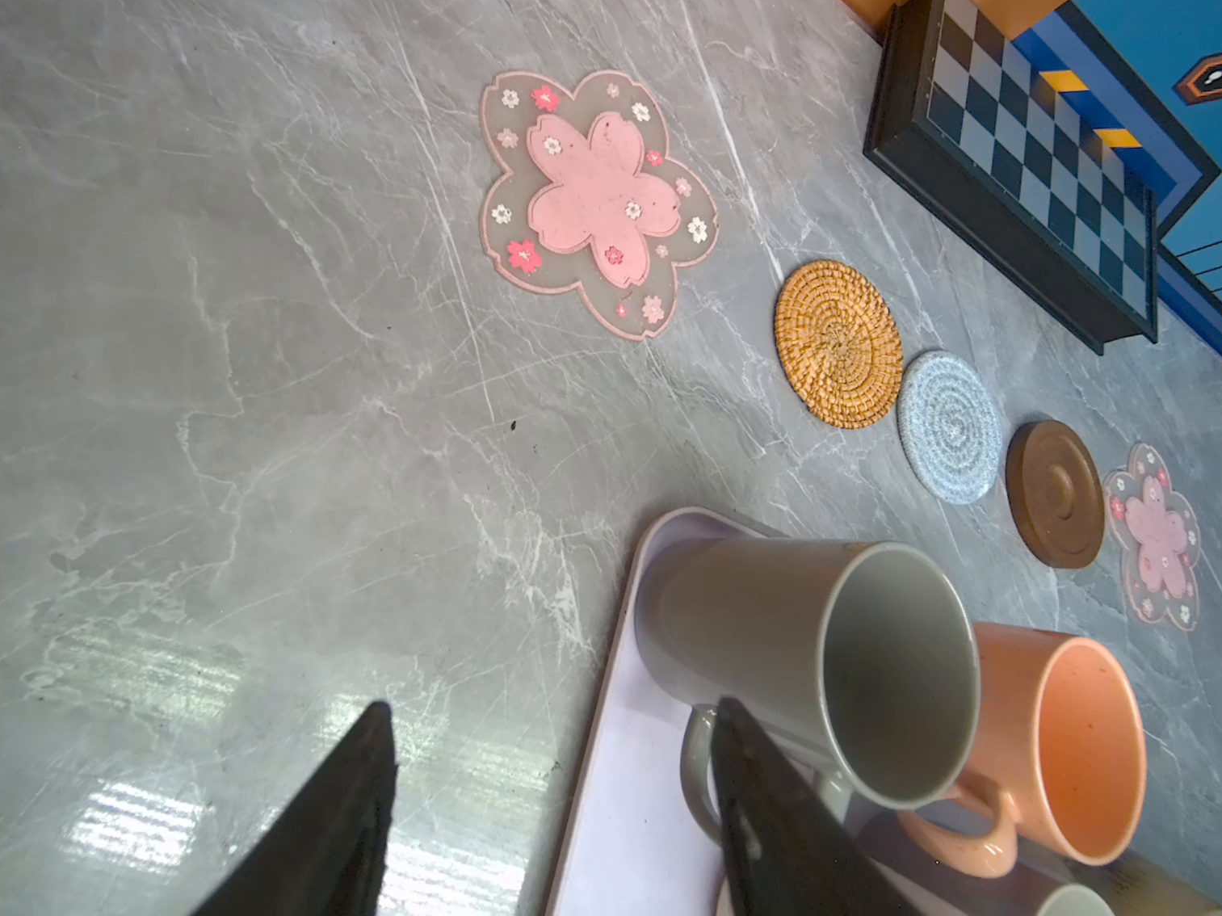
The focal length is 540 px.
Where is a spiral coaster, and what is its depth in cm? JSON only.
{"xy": [835, 332], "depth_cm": 36.2}
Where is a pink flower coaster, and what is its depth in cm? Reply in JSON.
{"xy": [598, 214], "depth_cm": 30.6}
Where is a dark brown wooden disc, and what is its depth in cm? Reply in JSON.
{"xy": [1051, 473], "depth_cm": 43.0}
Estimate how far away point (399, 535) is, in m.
0.241
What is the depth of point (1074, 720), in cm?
28.1
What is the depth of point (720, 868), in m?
0.272
